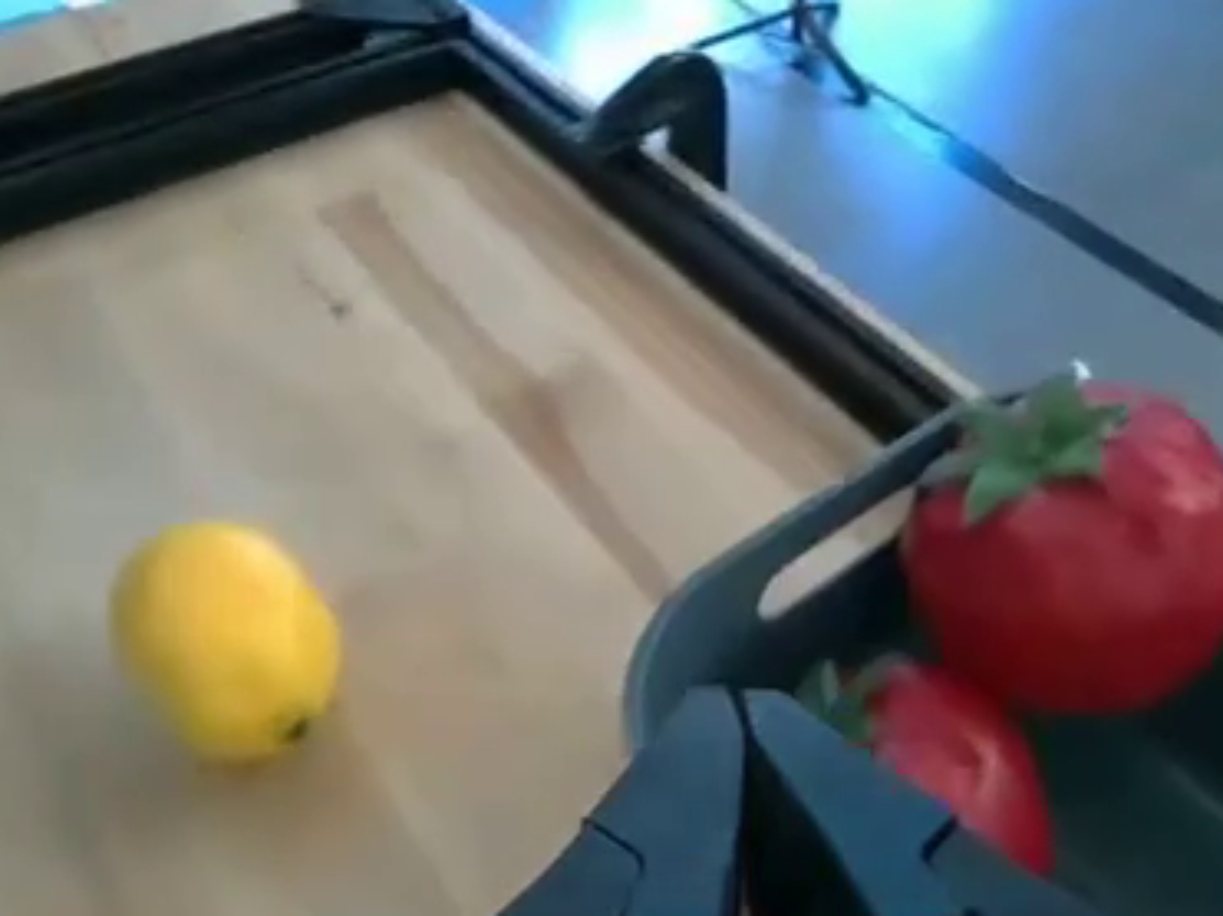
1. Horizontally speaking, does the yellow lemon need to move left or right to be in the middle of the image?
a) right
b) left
a
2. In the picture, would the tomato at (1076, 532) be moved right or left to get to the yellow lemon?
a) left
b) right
a
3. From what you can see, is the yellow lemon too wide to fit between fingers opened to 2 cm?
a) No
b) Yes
b
